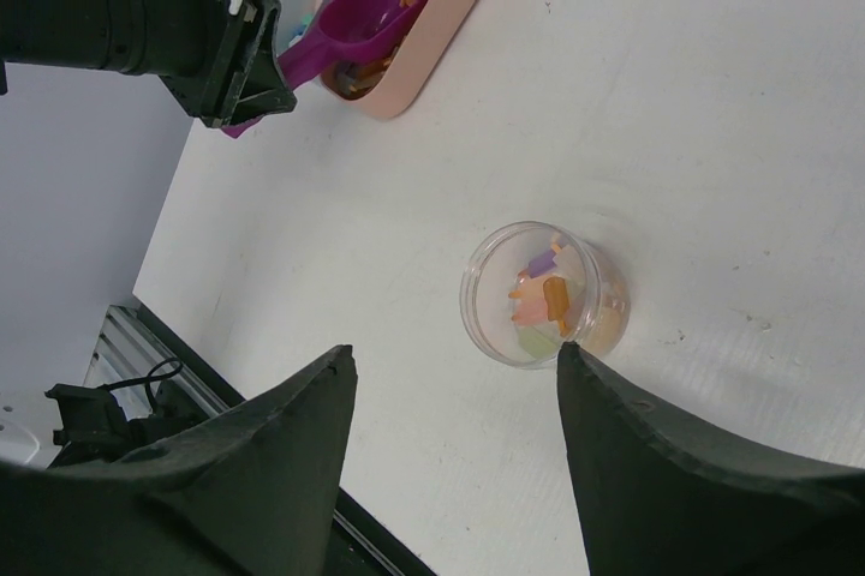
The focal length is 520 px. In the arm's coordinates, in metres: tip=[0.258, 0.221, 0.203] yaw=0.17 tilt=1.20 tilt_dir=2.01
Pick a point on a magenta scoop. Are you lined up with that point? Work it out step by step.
Magenta scoop: pixel (358, 29)
Spot straight below the gripper: (641, 384)
Error right in the image ≈ -0.194 m
Error up in the image ≈ 0.299 m
Image right, in the arm's axes = (cos(yaw), sin(yaw)) = (cos(0.17), sin(0.17)) = (0.986, 0.169)
Image up, in the arm's axes = (-sin(yaw), cos(yaw)) = (-0.169, 0.986)
Move = error right * image right + error up * image up = -0.194 * (0.986, 0.169) + 0.299 * (-0.169, 0.986) = (-0.242, 0.262) m
Goal = tip + move = (0.258, 0.221) + (-0.242, 0.262) = (0.016, 0.483) m
Distance to move = sqrt((-0.242)^2 + 0.262^2) = 0.357 m
Lined up (within 0.02 m)? 0.357 >= 0.02, so no
